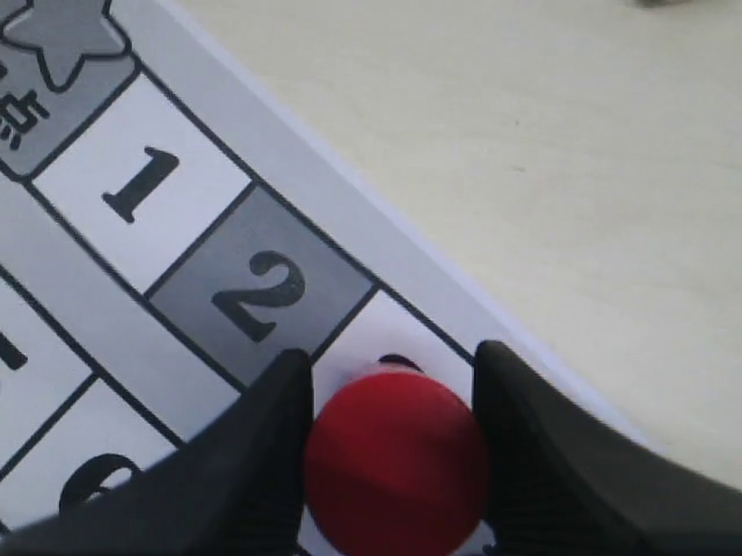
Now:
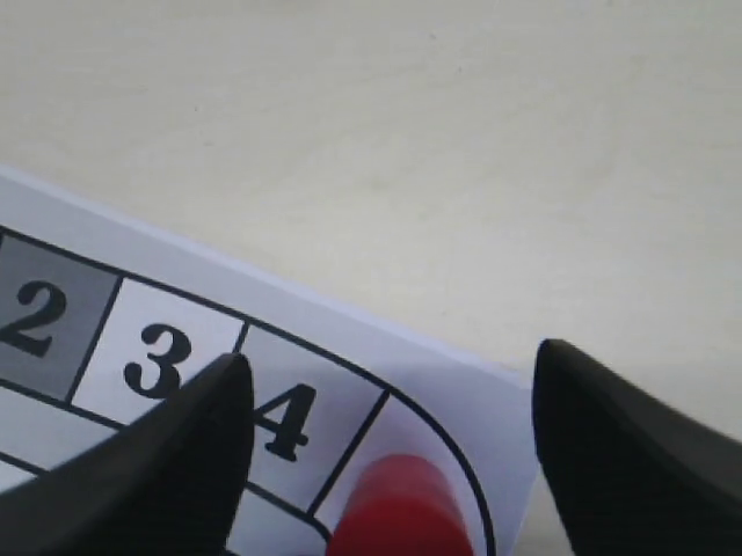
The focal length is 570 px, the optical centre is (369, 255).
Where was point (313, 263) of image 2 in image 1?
[601, 355]
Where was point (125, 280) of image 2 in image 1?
[380, 291]
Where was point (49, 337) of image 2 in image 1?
[272, 323]
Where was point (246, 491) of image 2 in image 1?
on the gripper
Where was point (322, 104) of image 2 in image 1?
[669, 173]
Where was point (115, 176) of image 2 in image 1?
[403, 165]
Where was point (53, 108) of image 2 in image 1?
[356, 57]
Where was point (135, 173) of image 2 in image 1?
[427, 170]
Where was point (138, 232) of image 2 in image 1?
[410, 240]
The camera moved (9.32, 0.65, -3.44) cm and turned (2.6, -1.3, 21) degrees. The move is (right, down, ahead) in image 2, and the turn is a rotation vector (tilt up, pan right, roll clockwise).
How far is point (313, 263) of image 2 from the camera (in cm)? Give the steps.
Match in image 1: (601, 355)
Lens distortion: small
Without the rotation = (601, 355) rotated by (-2.6, 1.3, -21) degrees = (643, 288)
Disparity in x = 643 - 313 = 330 px
Pixels from centre = 643 - 369 = 274 px
Depth = (focal length · move right - pixels from centre · move ahead) / disparity = (570 · 9.32 - 274 · (-3.44)) / 330 = (5312.4 - (-942.56)) / 330 = 6254.96 / 330 = 19.0 cm
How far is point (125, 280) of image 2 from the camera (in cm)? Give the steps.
Match in image 1: (380, 291)
Lens distortion: small
Without the rotation = (380, 291) rotated by (-2.6, 1.3, -21) degrees = (410, 308)
Disparity in x = 410 - 125 = 285 px
Pixels from centre = 410 - 369 = 41 px
Depth = (focal length · move right - pixels from centre · move ahead) / disparity = (570 · 9.32 - 41 · (-3.44)) / 285 = (5312.4 - (-141.04)) / 285 = 5453.44 / 285 = 19.1 cm
